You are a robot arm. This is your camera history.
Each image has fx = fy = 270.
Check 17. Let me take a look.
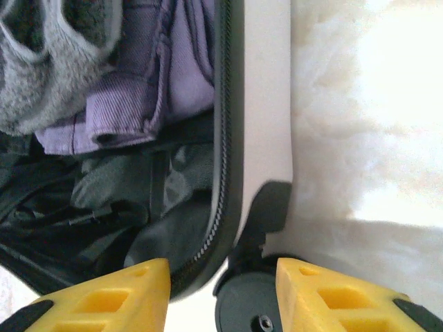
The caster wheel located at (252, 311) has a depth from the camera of 139 mm.
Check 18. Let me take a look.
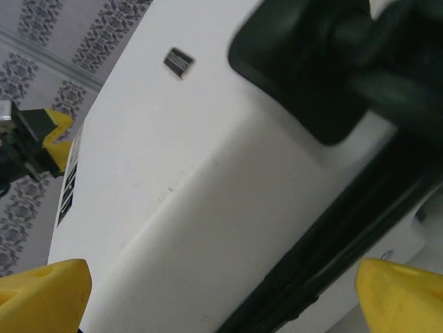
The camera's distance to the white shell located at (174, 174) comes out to 133 mm.
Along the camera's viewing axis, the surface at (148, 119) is 187 mm out.
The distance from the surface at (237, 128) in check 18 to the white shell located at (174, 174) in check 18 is 39 mm.
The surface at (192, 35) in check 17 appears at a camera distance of 156 mm.
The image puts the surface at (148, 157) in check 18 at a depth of 162 mm.
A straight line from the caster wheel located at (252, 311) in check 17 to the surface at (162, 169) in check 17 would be 138 mm long.
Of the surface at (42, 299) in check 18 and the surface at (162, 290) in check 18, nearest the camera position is the surface at (42, 299) in check 18.
